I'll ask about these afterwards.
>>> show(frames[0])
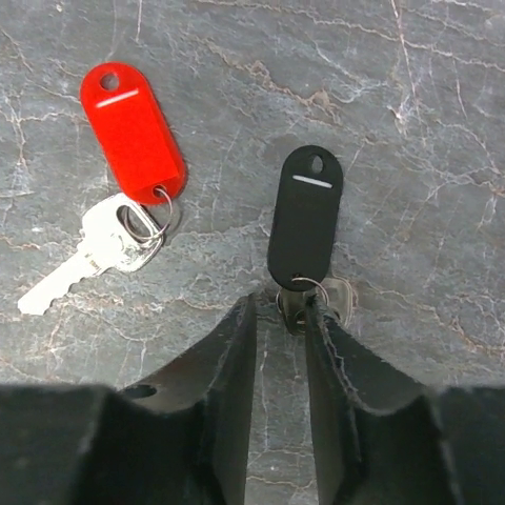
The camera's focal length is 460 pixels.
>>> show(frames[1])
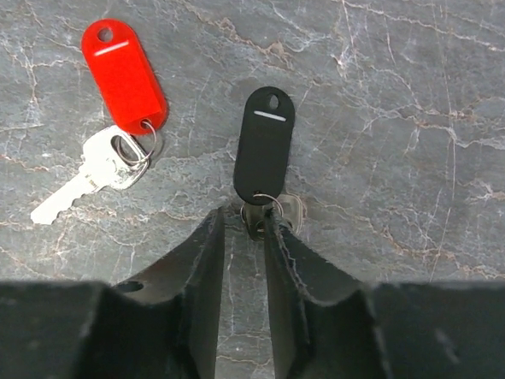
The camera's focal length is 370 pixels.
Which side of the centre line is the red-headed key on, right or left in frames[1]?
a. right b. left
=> b. left
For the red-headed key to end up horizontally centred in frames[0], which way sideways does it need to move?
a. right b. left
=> a. right
